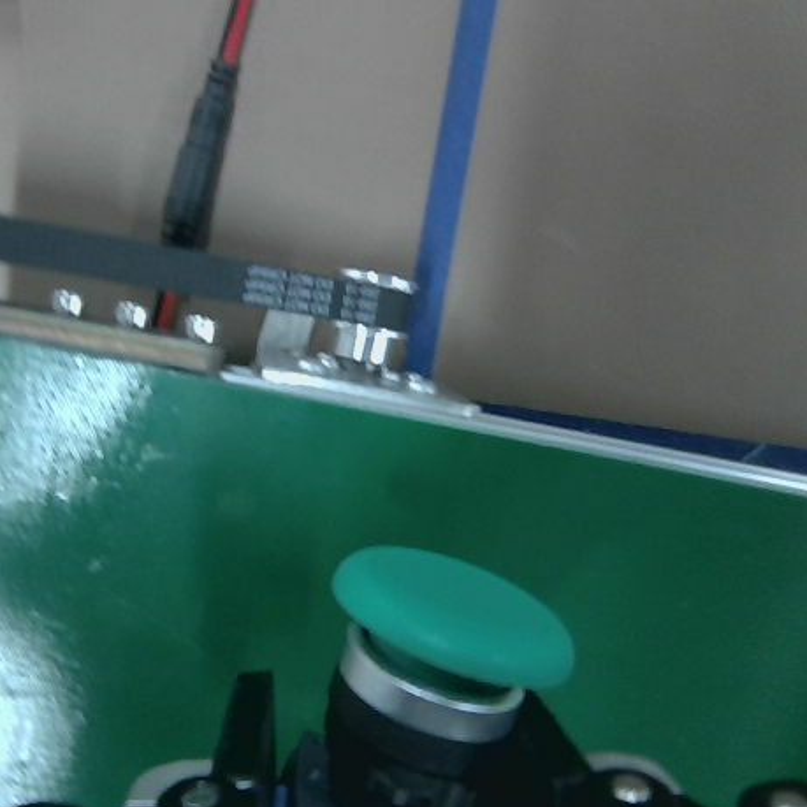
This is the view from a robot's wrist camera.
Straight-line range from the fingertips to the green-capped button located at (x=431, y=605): 39 mm.
